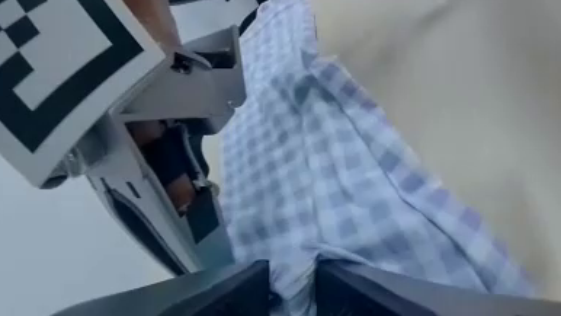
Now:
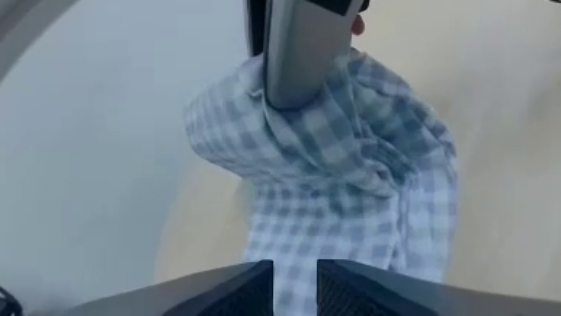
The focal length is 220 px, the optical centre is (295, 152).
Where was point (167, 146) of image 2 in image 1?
[126, 258]
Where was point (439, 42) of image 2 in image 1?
[438, 62]
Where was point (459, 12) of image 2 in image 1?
out of view
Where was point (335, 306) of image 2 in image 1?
on the gripper
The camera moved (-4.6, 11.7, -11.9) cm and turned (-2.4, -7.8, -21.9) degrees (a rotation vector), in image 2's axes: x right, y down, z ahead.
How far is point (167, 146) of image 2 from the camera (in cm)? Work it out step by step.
Same point in image 1: (126, 258)
Lens distortion: too large to triangulate
Depth by eye ≈ 70.8 cm
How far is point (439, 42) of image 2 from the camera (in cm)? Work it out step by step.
Same point in image 1: (438, 62)
Lens distortion: too large to triangulate
Depth by eye ≈ 23.6 cm
